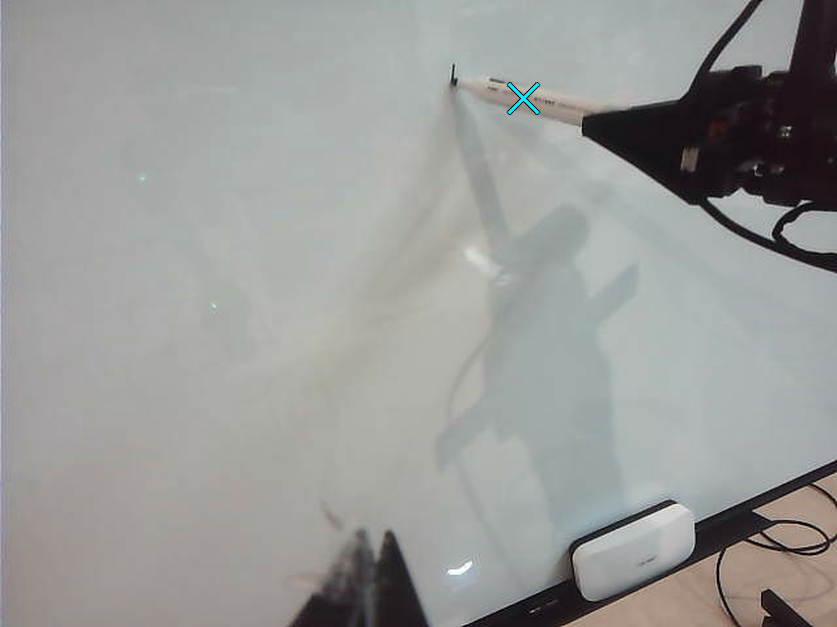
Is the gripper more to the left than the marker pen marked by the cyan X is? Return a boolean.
True
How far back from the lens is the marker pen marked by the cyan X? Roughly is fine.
37 cm.
